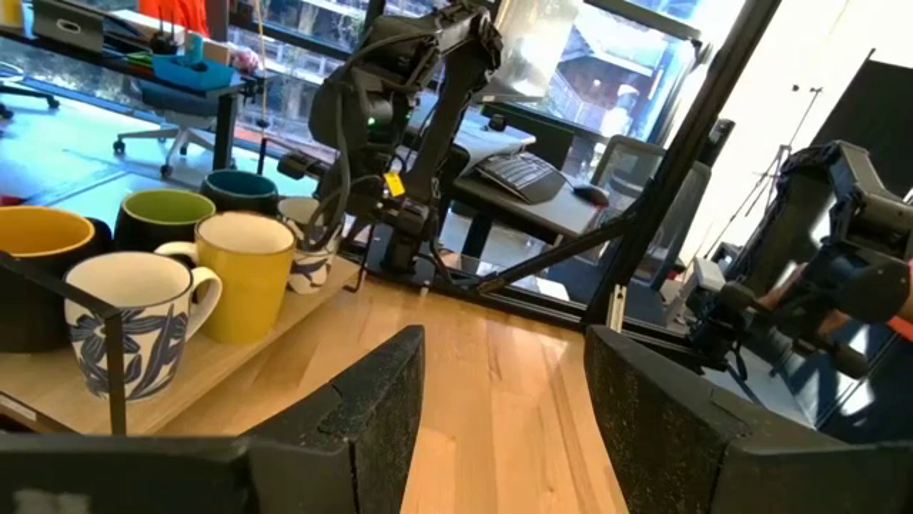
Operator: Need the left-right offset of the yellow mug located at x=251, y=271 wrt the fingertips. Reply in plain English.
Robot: Should be 21.7 cm left.
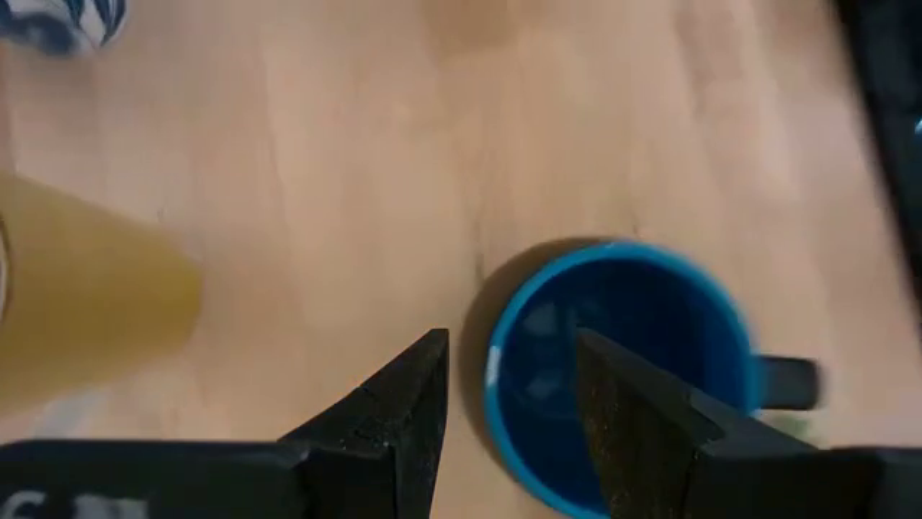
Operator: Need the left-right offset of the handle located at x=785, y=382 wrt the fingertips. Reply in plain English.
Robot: Should be 16.8 cm right.
